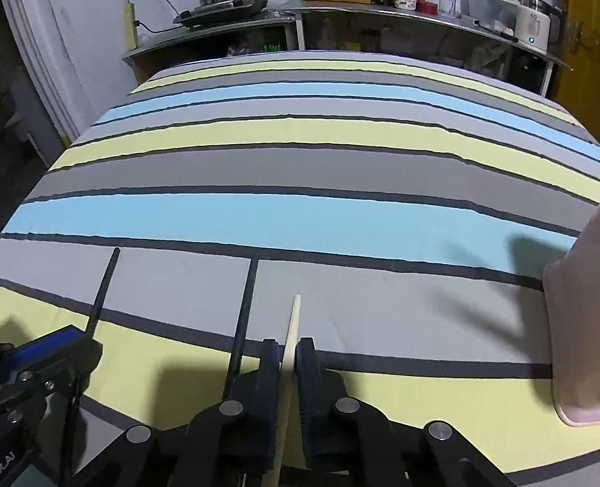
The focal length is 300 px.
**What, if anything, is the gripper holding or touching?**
A pale, pointed wooden stick.

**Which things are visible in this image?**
The image shows a black gripper, a pale pointed stick, two thin black sticks, a striped cloth, part of a pinkish object, and a counter with various items on it.

**From this vantage point, how far off is the spot at (x=60, y=178) in mm? Leave out the unit.**
253

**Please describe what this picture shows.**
A black gripper grasps a thin, pale stick above a surface covered with striped cloth, with a pinkish object at the right and a cluttered counter in the background.

